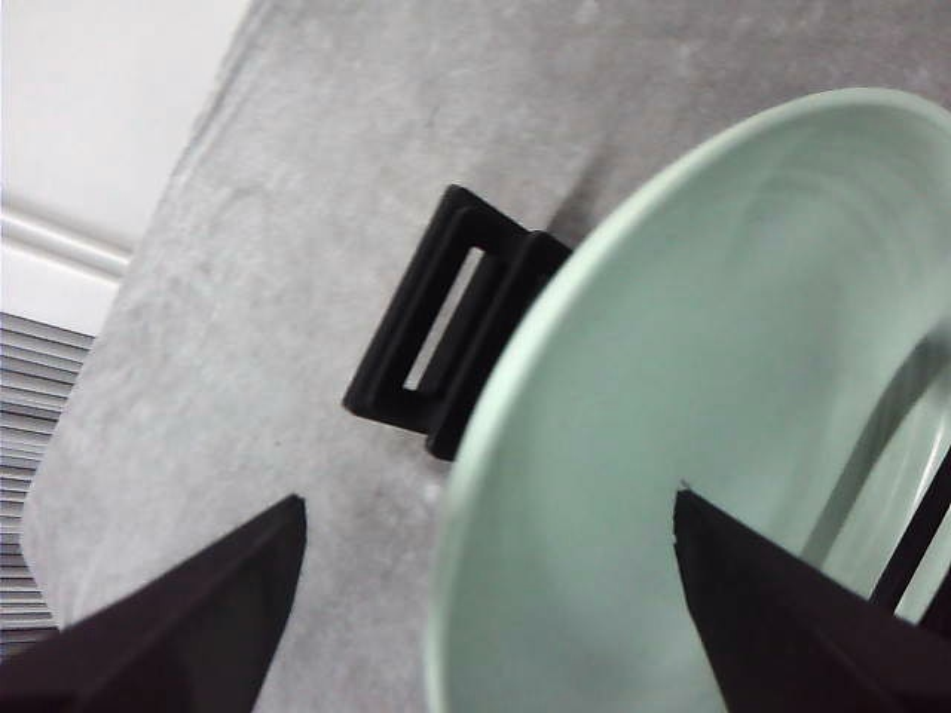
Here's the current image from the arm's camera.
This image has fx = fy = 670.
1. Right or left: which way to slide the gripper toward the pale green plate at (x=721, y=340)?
right
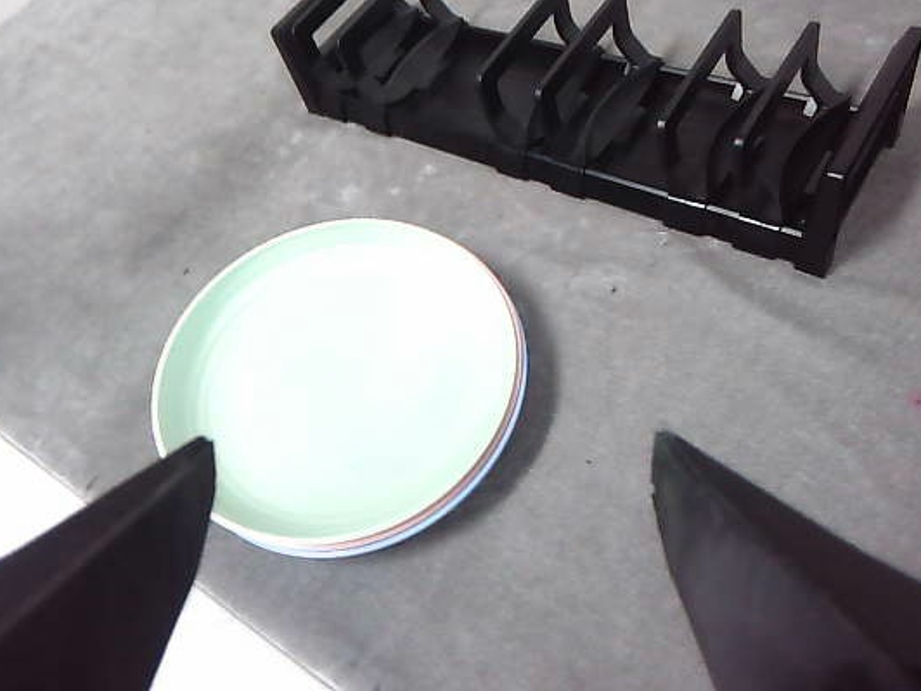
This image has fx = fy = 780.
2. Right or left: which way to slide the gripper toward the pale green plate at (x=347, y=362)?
left
